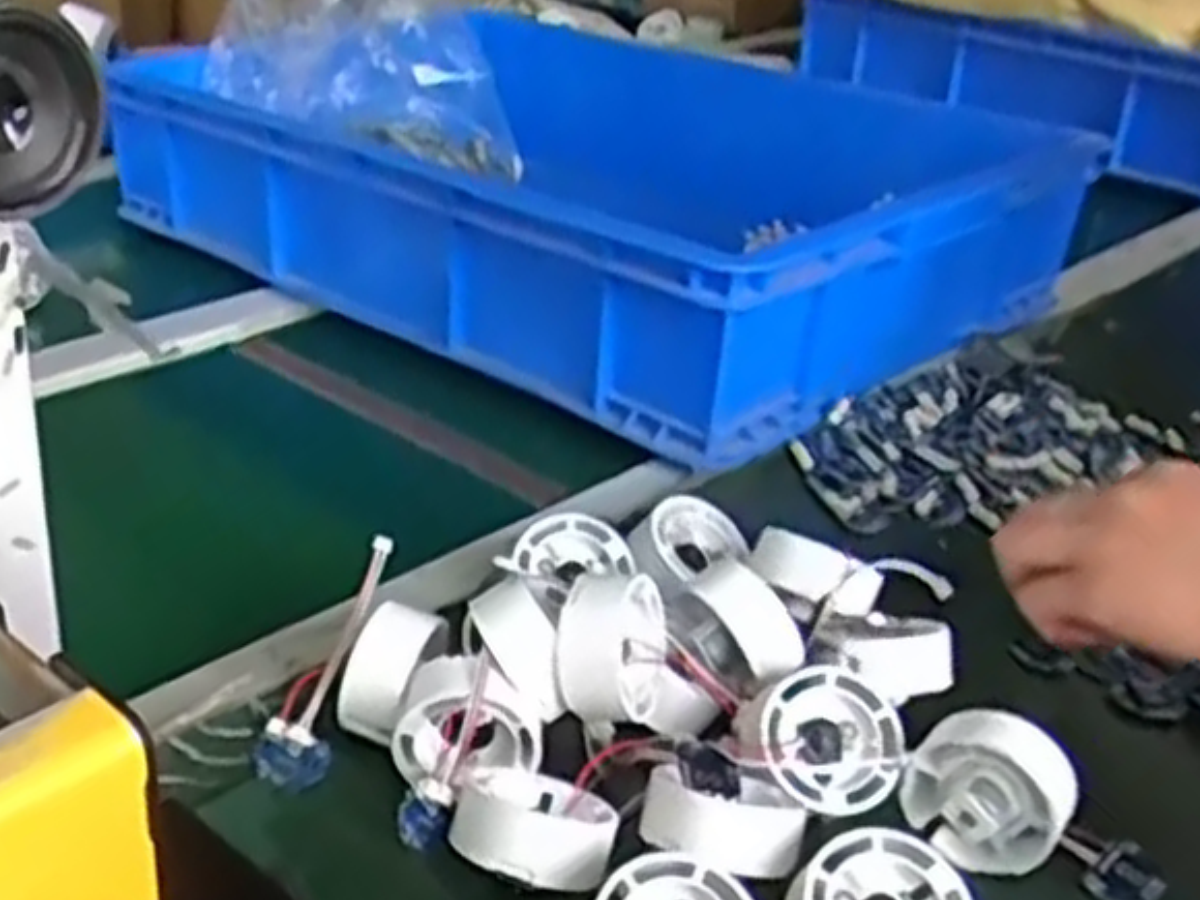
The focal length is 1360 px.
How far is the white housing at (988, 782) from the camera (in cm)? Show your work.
Edges: (897, 794), (1080, 794)
True span ≈ 6.6 cm
Span in the image = 1080 - 897 = 183 px
Distance from the camera = focal length × true span / span in the image = 1360 × 6.6 / 183 = 49.0 cm
